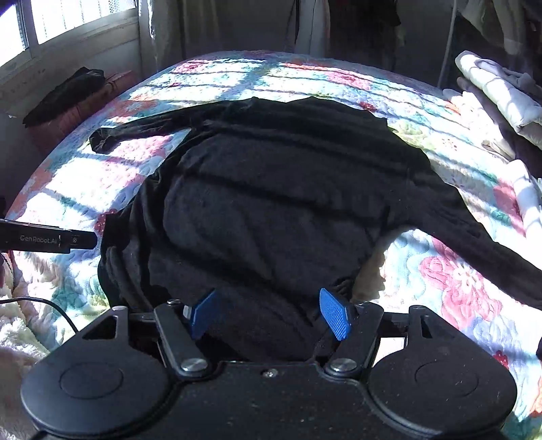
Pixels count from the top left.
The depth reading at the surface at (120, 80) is 0.675 m.
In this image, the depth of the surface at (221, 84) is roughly 0.610 m.
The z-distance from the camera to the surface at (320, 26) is 0.852 m.
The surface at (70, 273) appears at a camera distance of 0.263 m.
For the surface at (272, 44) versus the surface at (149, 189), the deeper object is the surface at (272, 44).
